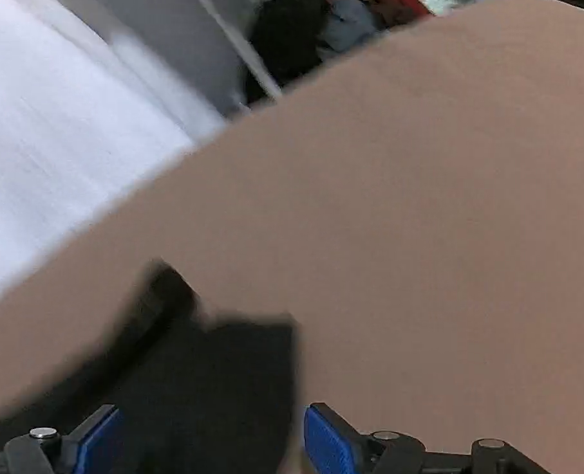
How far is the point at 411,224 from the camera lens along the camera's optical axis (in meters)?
0.286

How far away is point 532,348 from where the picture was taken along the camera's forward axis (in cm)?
19.4

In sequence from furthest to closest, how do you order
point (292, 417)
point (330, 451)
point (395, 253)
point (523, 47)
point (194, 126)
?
point (194, 126), point (523, 47), point (395, 253), point (292, 417), point (330, 451)

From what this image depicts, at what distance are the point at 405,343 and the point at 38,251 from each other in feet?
2.127

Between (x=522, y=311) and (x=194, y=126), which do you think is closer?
(x=522, y=311)

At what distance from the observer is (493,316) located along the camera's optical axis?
21.6 centimetres

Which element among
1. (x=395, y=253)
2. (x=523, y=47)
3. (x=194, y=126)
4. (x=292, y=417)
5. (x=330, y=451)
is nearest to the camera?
(x=330, y=451)

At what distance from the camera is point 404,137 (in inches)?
13.78

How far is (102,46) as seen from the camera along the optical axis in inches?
25.39

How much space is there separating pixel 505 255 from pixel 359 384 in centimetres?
10.4

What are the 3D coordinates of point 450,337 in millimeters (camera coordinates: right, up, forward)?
(78, -46, 219)

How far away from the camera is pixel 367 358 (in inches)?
9.15

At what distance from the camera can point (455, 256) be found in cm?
25.3

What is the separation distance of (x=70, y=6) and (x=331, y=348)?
67.2cm

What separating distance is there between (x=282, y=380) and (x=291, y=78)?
28.06 inches

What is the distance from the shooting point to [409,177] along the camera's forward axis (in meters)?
0.317

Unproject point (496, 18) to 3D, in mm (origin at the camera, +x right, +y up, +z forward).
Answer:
(217, 230, 424)

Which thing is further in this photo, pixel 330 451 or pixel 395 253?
pixel 395 253

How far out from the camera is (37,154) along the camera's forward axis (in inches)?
25.14

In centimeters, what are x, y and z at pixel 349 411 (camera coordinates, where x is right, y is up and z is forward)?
(2.9, -8.2, 21.5)

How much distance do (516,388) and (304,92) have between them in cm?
37.8

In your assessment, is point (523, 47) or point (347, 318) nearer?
point (347, 318)

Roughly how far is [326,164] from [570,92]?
0.205 meters
